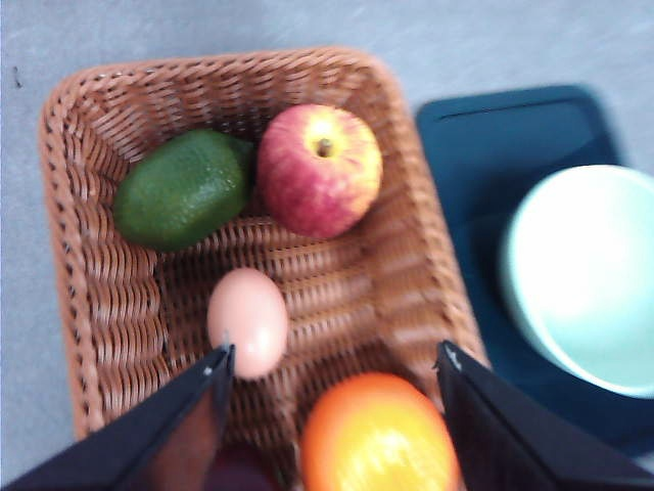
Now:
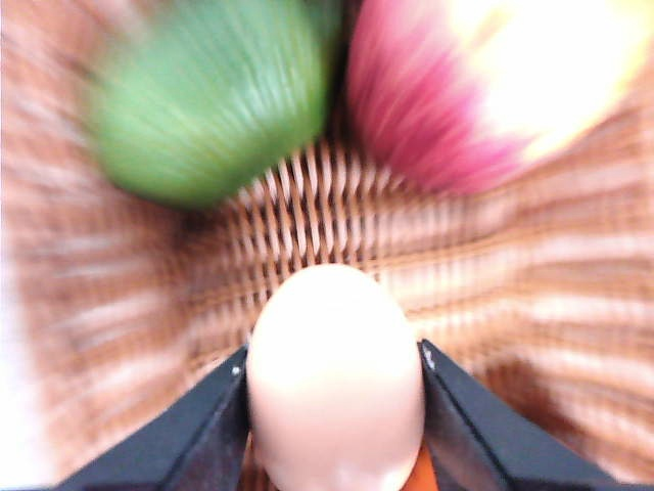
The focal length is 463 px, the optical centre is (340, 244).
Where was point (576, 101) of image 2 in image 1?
[364, 183]
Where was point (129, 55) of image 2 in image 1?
[141, 168]
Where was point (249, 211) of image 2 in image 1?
[201, 255]
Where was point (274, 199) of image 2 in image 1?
[217, 249]
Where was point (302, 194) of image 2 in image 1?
[235, 245]
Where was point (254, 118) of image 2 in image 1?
[207, 197]
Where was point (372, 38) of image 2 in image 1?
[265, 157]
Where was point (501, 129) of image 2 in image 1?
[329, 196]
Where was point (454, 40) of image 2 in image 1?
[301, 157]
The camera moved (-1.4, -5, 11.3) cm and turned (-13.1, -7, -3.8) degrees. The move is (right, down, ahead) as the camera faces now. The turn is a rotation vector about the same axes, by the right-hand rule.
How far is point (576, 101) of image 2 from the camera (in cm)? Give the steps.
Same point in image 1: (364, 183)
Lens distortion: small
Corrected for the turn = (364, 183) rotated by (13.1, 7, 3.8) degrees = (433, 72)
Shift in x = 433 - 576 = -143 px
Pixels from centre = 433 - 340 = 93 px
Depth = (focal length * move right - pixels from centre * move ahead) / shift = (463 * (-1.4) - 93 * 11.3) / (-143) = (-648.2 - 1050.9) / (-143) = -1699.1 / (-143) = 11.9 cm
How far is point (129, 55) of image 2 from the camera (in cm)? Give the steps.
Same point in image 1: (141, 168)
Lens distortion: small
Corrected for the turn = (141, 168) rotated by (13.1, 7, 3.8) degrees = (203, 47)
Shift in x = 203 - 129 = 74 px
Pixels from centre = 203 - 340 = -137 px
Depth = (focal length * move right - pixels from centre * move ahead) / shift = (463 * (-1.4) - (-137) * 11.3) / 74 = (-648.2 - (-1548.1)) / 74 = 899.9 / 74 = 12.2 cm
